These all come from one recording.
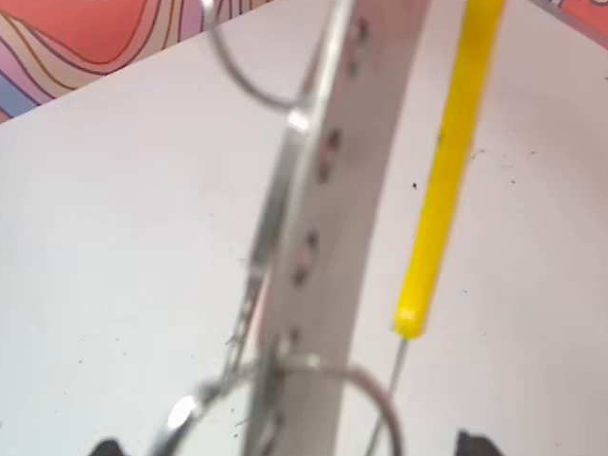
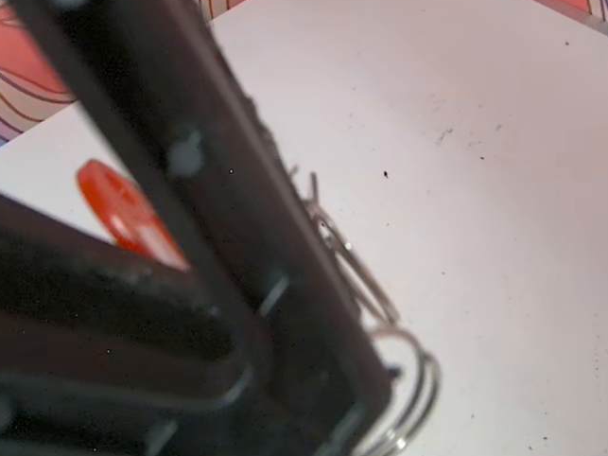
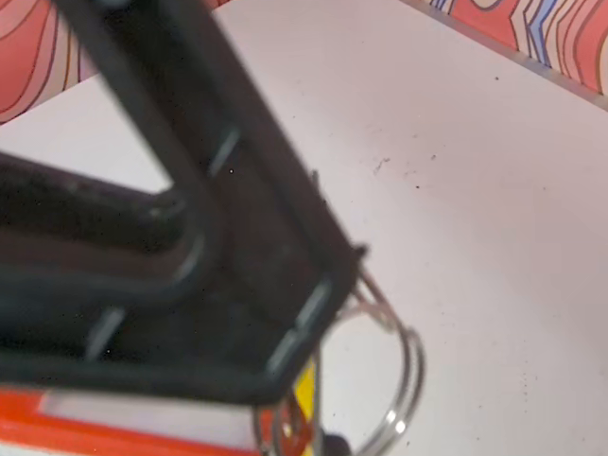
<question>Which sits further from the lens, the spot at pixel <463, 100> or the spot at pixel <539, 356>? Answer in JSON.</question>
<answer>{"value": "spot at pixel <463, 100>"}</answer>
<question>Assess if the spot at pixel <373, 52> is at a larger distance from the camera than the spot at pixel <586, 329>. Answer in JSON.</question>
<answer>{"value": true}</answer>
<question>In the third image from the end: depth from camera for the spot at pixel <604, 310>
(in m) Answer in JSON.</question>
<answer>{"value_m": 0.49}</answer>
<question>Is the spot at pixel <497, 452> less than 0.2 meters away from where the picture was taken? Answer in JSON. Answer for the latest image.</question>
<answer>{"value": false}</answer>
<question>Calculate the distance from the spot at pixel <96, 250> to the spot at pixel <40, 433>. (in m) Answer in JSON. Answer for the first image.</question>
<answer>{"value_m": 0.14}</answer>
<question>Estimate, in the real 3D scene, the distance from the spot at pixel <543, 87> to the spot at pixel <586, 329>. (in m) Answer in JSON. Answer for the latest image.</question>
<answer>{"value_m": 0.26}</answer>
